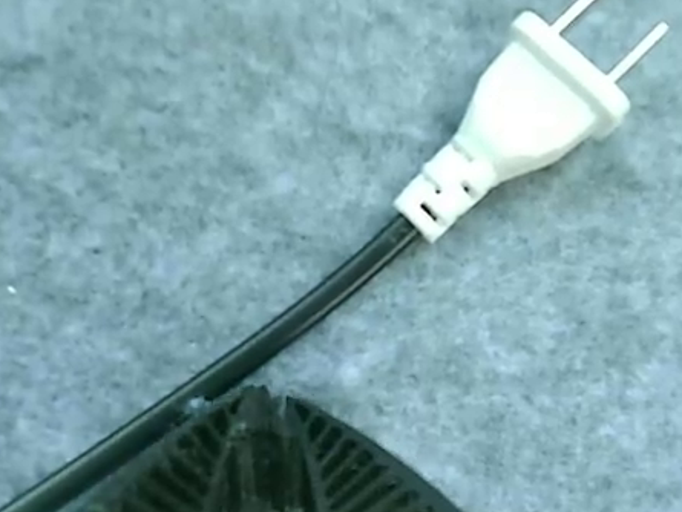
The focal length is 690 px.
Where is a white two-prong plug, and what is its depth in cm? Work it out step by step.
Location: (541, 100)
Edges: (478, 82), (575, 146)
Size in the image = sqrt((575 - 478)^2 + (146 - 82)^2) = 116 px
True size: about 1.9 cm
Distance = focal length * true size / size in the image = 690 * 1.9 / 116 = 11.3 cm
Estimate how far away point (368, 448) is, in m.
0.103
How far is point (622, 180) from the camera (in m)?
0.125
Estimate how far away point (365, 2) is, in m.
0.123
